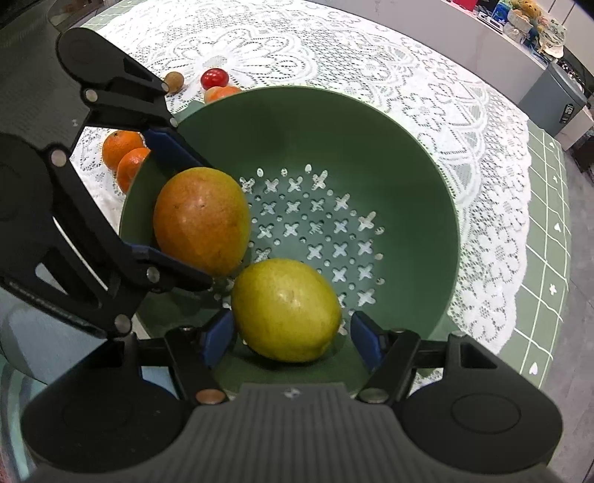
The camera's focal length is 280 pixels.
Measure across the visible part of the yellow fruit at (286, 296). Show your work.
Actual size ≈ 5.4 cm
Endpoints: (286, 259), (286, 361)
Apparent size = 361 - 259 = 102 px
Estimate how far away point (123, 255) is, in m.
0.093
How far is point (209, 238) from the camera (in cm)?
14.3
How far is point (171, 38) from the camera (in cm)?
32.7
